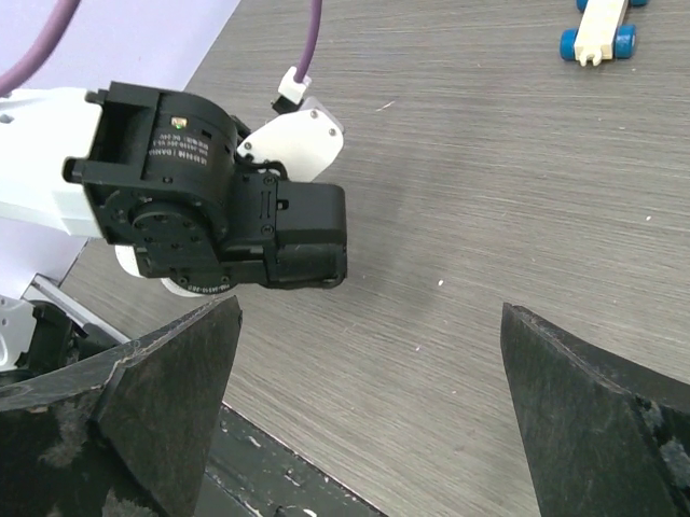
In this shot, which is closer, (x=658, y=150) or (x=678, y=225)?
(x=678, y=225)

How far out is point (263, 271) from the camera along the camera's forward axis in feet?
0.969

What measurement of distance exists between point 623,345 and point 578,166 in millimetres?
160

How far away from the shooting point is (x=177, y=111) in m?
0.247

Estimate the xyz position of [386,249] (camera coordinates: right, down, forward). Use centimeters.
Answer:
(4.2, -0.9, 45.8)

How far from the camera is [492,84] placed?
18.74 inches

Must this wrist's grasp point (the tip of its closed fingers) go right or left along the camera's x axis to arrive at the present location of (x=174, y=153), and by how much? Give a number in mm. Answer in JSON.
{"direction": "left", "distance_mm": 91}

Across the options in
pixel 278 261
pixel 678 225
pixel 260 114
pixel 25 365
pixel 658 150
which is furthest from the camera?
pixel 260 114

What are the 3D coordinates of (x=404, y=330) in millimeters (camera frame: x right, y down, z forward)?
(54, 64, 412)

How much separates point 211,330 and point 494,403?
28.1 centimetres

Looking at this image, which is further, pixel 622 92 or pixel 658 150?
pixel 622 92

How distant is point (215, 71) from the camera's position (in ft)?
2.538

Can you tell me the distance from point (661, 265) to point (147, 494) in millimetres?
361

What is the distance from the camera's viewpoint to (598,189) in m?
0.374

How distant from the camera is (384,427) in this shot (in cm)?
38.5

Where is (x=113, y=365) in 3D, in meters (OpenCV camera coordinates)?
(-0.044, 0.021, 0.092)

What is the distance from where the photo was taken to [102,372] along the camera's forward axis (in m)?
0.089

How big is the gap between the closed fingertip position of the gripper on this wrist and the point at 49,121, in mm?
190

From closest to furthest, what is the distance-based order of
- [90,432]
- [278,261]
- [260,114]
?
1. [90,432]
2. [278,261]
3. [260,114]

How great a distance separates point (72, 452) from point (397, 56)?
0.576m

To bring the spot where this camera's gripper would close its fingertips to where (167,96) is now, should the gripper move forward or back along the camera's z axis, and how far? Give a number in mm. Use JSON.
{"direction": "forward", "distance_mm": 102}

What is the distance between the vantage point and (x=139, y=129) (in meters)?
0.240

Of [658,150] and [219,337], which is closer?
[219,337]

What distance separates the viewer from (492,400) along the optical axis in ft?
1.151

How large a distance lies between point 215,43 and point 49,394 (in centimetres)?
85.4

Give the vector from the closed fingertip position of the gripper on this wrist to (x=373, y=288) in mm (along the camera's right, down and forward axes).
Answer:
(21, 11, 298)

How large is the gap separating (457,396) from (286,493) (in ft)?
0.570
